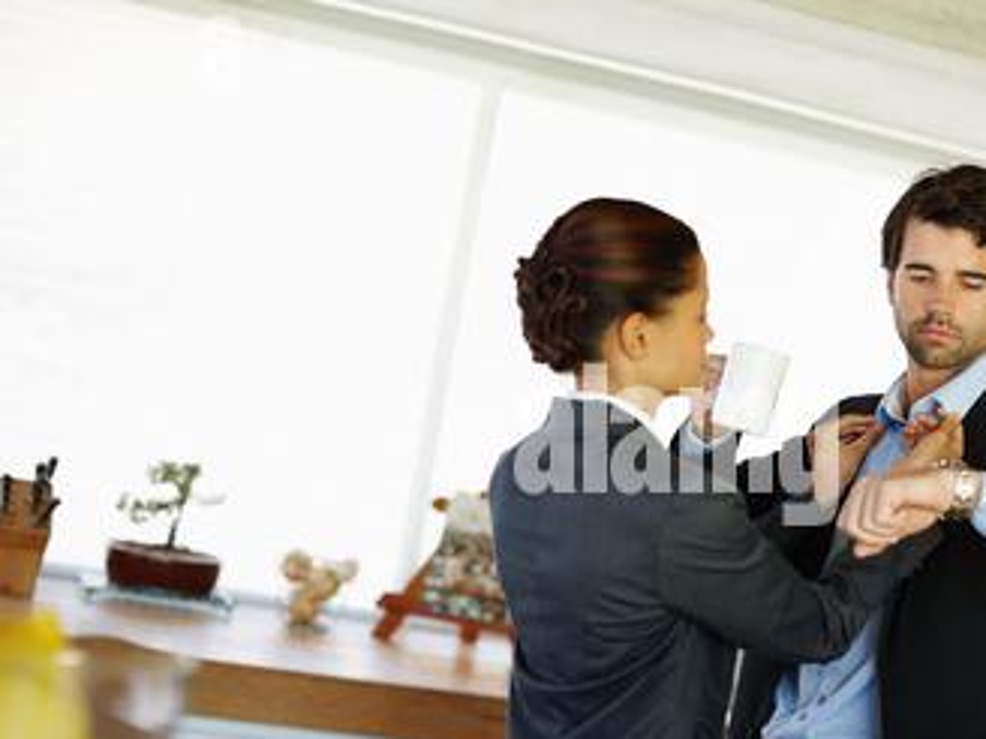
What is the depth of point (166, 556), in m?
3.18
